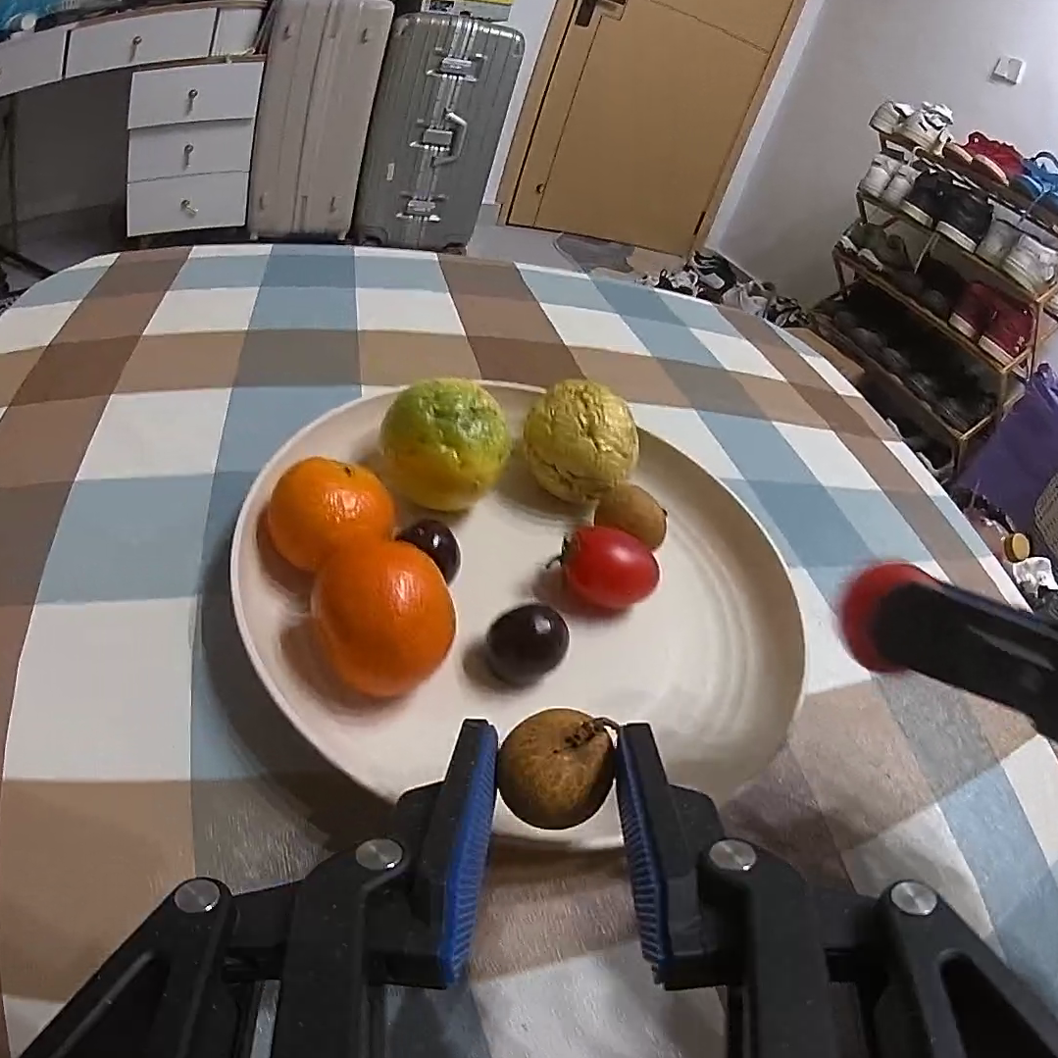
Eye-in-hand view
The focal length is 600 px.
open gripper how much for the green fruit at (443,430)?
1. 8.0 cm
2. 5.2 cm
2.
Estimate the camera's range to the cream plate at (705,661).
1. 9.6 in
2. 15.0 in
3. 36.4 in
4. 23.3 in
1.
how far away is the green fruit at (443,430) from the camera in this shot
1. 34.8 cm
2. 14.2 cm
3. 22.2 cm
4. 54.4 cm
3.
